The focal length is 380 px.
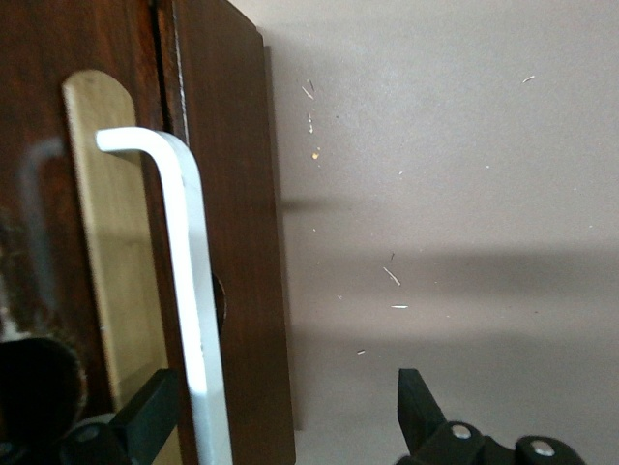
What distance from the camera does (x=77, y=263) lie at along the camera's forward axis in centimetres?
12.1

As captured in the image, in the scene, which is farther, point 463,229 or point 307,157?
point 307,157

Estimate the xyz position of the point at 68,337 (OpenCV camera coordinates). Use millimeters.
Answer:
(-77, 32, 117)

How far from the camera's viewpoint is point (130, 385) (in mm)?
138

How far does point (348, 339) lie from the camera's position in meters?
0.284

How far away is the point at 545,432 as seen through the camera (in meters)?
0.255

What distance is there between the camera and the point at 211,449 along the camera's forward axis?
138 millimetres

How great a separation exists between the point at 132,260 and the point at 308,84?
0.587ft

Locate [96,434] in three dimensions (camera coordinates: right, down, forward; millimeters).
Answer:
(-61, 56, 105)

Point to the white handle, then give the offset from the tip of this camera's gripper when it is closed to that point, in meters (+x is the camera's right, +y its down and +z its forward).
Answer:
(188,291), offset (-0.033, -0.043, -0.035)

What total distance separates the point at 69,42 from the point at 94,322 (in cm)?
9.2

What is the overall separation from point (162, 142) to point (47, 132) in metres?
0.032

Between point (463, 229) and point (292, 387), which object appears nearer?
point (463, 229)

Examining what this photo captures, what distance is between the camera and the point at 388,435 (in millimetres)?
288

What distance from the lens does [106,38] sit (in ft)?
0.443

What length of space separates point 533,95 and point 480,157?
0.046 m

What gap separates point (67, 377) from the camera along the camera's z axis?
4.72 inches

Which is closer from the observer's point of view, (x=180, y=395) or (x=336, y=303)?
(x=180, y=395)
